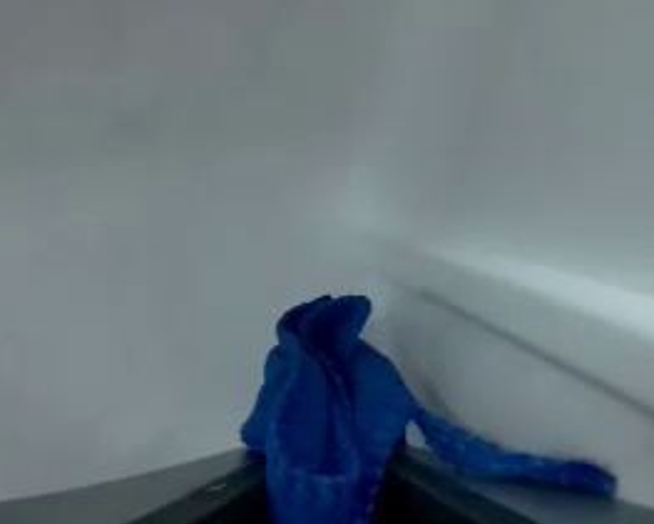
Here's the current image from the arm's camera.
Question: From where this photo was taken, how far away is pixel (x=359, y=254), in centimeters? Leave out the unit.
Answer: 16.5

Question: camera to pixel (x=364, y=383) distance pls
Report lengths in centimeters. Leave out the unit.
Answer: 10.6

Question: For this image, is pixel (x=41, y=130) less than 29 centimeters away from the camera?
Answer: Yep

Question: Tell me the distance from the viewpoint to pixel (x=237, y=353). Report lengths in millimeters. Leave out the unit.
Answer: 166

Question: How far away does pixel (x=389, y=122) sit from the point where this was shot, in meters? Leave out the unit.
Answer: 0.151

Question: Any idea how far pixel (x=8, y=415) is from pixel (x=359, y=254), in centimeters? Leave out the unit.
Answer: 19.2

